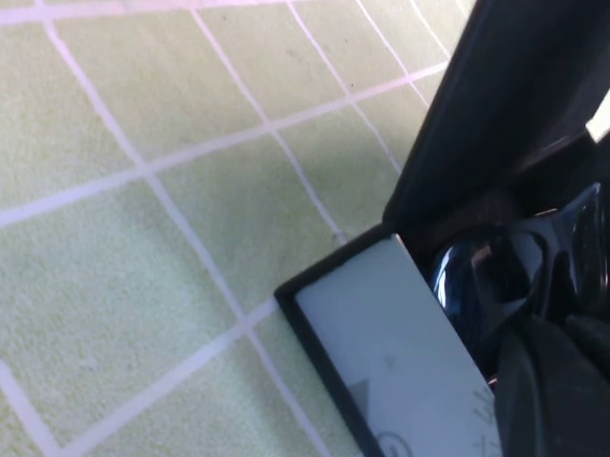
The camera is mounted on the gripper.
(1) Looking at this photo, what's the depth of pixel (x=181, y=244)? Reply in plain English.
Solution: Approximately 0.138 m.
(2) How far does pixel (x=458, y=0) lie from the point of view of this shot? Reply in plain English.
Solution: It's about 0.350 m away.
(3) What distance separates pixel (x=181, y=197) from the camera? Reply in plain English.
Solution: 0.144 m from the camera.
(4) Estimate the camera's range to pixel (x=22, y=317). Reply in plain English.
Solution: It's roughly 0.110 m from the lens.
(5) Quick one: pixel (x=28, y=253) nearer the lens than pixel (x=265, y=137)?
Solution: yes
